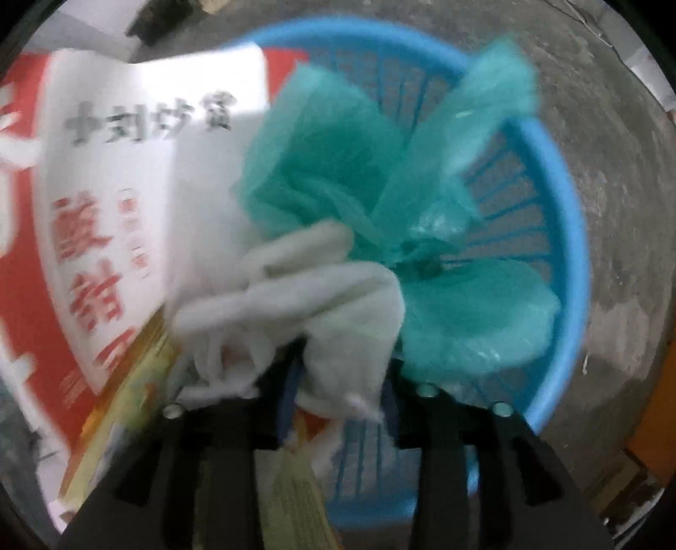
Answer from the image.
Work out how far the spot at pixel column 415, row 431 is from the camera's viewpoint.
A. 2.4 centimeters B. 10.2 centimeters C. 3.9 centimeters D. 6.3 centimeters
D
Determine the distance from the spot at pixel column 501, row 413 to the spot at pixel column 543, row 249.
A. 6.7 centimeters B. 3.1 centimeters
A
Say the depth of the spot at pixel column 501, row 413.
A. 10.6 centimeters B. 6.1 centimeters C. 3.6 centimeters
B
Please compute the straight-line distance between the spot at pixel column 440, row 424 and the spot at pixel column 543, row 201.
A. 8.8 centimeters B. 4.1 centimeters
A
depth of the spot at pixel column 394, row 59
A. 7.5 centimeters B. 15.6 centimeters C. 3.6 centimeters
A
